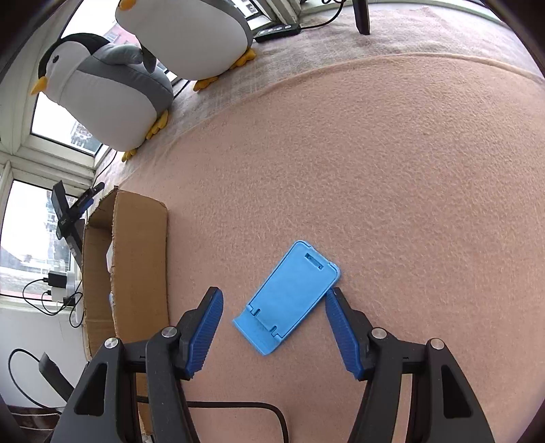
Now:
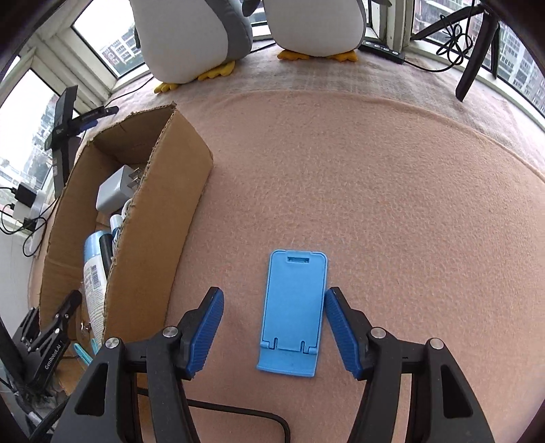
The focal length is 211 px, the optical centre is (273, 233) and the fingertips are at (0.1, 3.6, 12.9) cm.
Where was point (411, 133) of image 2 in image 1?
[306, 102]
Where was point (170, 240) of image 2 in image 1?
[151, 278]
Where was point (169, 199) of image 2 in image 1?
[138, 251]
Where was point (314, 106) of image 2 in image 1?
[222, 126]
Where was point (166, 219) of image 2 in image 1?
[141, 265]
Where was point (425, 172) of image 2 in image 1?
[326, 134]
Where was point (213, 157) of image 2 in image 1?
[165, 205]
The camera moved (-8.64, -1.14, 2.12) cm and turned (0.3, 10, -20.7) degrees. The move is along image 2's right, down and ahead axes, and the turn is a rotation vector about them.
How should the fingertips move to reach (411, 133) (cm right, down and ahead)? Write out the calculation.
Same point in image 1: (306, 102)
Lens distortion: too large to triangulate
Estimated depth ~ 15.0 cm
Right of the camera ~ 13.0 cm
Down from the camera ~ -9.4 cm
From the fingertips = (right, down, depth) - fingertips = (13.0, -9.4, 15.0) - (0.1, 3.6, 12.9) = (12.9, -13.0, 2.1) cm
Between the fingers? no
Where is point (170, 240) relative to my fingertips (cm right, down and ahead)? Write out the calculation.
Same point in image 1: (151, 278)
Lens distortion: too large to triangulate
Estimated depth ~ 13.3 cm
Right of the camera ~ -7.0 cm
Down from the camera ~ 0.5 cm
From the fingertips = (right, down, depth) - fingertips = (-7.0, 0.5, 13.3) - (0.1, 3.6, 12.9) = (-7.1, -3.1, 0.4) cm
Between the fingers? no
